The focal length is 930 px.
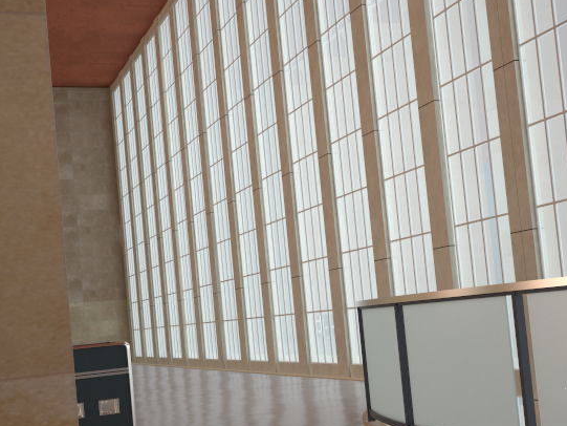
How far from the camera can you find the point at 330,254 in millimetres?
28450

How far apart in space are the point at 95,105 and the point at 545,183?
4582 cm

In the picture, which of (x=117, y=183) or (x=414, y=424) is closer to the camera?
(x=414, y=424)

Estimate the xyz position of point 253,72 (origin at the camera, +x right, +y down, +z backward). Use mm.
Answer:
(-1110, -5182, -34849)

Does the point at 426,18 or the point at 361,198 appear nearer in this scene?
the point at 426,18

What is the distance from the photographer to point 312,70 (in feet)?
95.5

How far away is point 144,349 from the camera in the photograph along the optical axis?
5524cm

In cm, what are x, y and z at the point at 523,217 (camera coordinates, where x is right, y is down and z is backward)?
(496, 10, -1895)

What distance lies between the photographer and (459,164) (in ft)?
70.6

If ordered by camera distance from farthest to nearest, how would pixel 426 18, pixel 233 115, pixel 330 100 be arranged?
pixel 233 115 → pixel 330 100 → pixel 426 18

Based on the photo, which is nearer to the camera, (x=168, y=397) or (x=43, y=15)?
(x=43, y=15)

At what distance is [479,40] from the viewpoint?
2051cm

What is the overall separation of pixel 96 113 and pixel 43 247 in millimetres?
56445

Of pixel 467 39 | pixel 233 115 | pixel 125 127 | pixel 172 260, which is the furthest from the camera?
pixel 125 127

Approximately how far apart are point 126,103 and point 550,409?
50.4 m

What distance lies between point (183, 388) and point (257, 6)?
1541cm

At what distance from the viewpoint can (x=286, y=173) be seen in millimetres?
31675

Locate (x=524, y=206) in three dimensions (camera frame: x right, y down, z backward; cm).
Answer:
(497, -14, -1890)

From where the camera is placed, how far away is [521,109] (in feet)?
62.2

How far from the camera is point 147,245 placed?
52.9 meters

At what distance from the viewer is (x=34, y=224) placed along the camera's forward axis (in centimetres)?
532

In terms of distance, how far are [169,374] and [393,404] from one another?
22422mm

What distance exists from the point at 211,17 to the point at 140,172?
1629 cm
